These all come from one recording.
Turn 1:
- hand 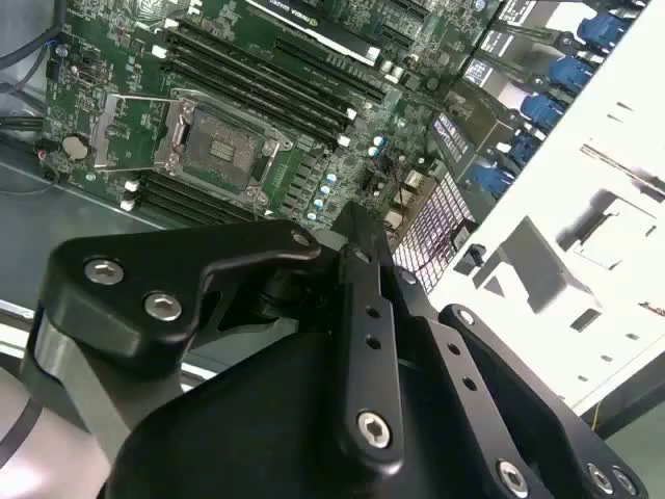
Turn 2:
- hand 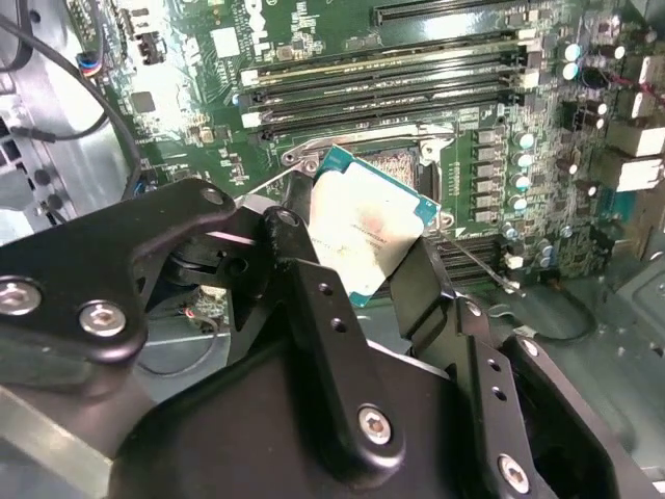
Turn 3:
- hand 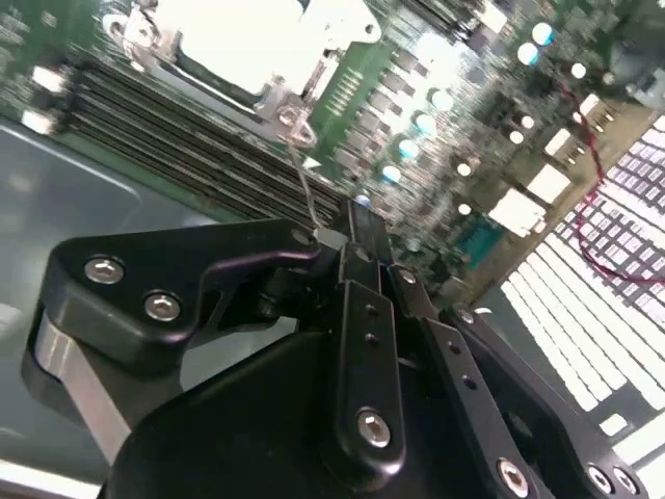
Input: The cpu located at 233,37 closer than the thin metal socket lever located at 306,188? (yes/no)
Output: yes
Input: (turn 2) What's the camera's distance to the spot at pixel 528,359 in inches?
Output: 4.1in
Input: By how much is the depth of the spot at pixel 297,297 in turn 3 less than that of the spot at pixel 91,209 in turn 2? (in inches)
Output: 6.3in
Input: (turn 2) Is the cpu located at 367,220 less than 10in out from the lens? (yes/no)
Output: yes
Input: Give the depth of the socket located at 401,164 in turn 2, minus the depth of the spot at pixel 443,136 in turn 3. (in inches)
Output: 1.6in
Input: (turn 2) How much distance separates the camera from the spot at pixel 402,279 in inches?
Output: 5.8in
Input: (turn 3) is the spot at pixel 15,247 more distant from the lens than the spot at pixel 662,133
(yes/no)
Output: yes
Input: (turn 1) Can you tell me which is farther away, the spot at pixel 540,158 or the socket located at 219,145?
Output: the socket located at 219,145
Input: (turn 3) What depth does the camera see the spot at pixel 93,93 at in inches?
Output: 7.4in
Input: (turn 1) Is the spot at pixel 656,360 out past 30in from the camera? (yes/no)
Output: yes
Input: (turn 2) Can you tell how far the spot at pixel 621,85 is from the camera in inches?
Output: 8.8in
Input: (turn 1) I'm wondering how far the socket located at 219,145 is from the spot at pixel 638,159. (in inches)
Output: 14.0in
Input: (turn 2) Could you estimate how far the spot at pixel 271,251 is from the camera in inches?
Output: 3.9in
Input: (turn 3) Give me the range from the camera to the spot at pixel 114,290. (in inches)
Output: 2.7in
